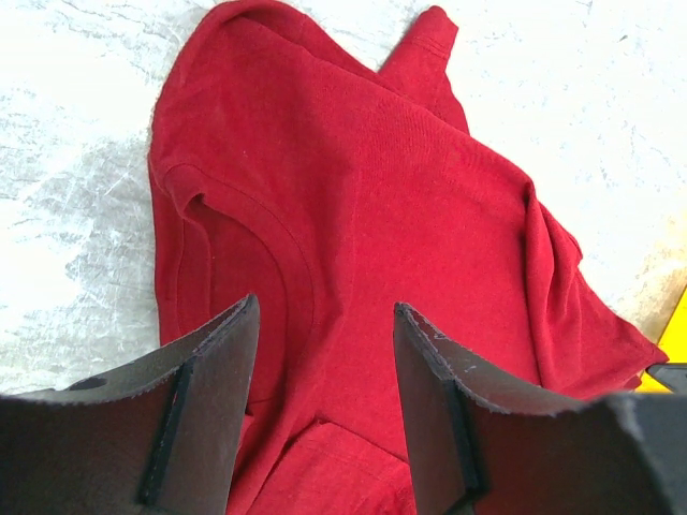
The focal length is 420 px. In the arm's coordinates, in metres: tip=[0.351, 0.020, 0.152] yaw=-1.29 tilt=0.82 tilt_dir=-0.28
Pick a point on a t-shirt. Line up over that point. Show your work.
T-shirt: pixel (323, 185)
Spot straight below the gripper: (227, 246)
Error right in the image ≈ 0.058 m
Error up in the image ≈ 0.038 m
Image right, in the arm's axes = (cos(yaw), sin(yaw)) = (cos(-1.29), sin(-1.29)) = (0.277, -0.961)
Image up, in the arm's axes = (-sin(yaw), cos(yaw)) = (0.961, 0.277)
Move = error right × image right + error up × image up = 0.058 × (0.277, -0.961) + 0.038 × (0.961, 0.277) = (0.053, -0.045) m
Goal = tip + move = (0.351, 0.020) + (0.053, -0.045) = (0.404, -0.025) m
Distance to move = √(0.053² + (-0.045)²) = 0.070 m
Already lined up (within 0.02 m)? 0.070 ≥ 0.02, so no
